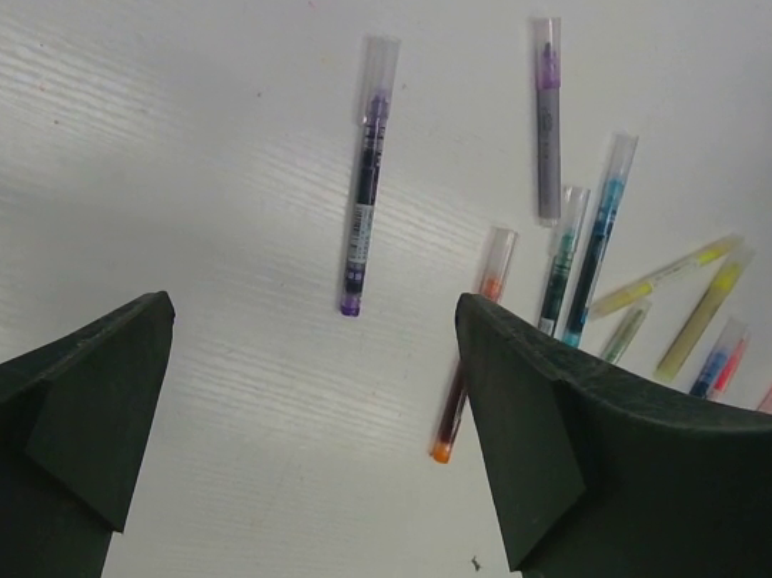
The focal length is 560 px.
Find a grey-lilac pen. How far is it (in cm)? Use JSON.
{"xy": [545, 27], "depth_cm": 31.5}
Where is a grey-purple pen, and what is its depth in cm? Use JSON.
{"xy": [383, 49], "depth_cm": 27.9}
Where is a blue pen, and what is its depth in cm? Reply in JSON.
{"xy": [624, 143], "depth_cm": 35.1}
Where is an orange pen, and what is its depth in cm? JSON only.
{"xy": [504, 239], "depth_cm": 32.5}
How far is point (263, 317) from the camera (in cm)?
27.5
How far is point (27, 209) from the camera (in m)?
0.229
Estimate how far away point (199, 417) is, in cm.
27.0
